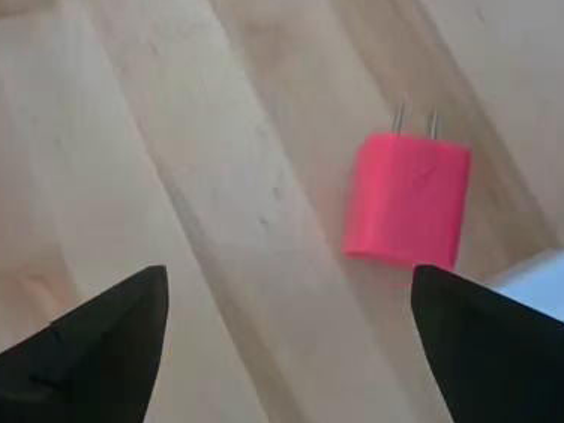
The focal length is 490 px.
Query: A mislabeled point sits on the white charger at (558,296) although it was supposed to mark the pink plug-in charger at (410,201). Is the mistake an offset to the right or left?
(A) right
(B) left
Result: A
Query: For a vector drawn from the pink plug-in charger at (410,201) to the white charger at (558,296) in image coordinates, does its horizontal component point right or left?
(A) right
(B) left
Result: A
